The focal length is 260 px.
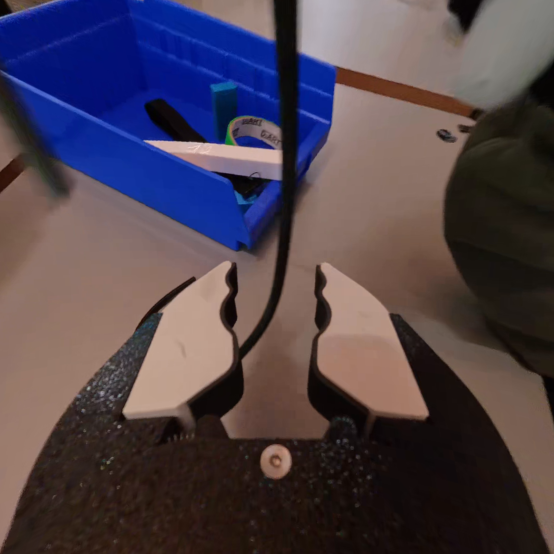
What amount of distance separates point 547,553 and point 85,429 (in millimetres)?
90

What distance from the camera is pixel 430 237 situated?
0.317 metres

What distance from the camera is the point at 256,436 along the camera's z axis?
194 mm

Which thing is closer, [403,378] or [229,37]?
[403,378]

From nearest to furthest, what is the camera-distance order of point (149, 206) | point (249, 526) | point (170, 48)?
1. point (249, 526)
2. point (149, 206)
3. point (170, 48)

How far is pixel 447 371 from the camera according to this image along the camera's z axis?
70mm

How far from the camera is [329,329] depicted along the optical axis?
8.4cm

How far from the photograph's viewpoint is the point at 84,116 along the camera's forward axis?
0.638ft

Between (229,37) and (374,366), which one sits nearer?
(374,366)

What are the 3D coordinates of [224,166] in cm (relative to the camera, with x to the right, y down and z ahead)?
(-5.4, -11.3, 26.8)

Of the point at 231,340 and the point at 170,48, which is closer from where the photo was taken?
the point at 231,340

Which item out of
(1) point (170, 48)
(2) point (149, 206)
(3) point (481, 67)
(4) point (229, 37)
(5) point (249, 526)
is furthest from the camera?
(1) point (170, 48)

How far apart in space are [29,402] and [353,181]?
0.400 metres

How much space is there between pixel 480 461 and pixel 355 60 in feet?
2.123

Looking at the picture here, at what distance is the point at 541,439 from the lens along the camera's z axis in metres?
0.215

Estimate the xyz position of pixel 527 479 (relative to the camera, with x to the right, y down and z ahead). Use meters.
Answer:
(0.203, 0.164, 0.199)

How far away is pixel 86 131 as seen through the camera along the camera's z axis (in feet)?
0.698

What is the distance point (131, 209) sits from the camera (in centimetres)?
28.6

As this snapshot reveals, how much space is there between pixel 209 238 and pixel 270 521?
26.2 centimetres

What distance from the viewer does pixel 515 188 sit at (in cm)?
12.6

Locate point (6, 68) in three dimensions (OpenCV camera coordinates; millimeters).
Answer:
(-259, -198, 253)

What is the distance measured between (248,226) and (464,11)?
0.575 ft

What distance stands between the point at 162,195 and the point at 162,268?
69 mm
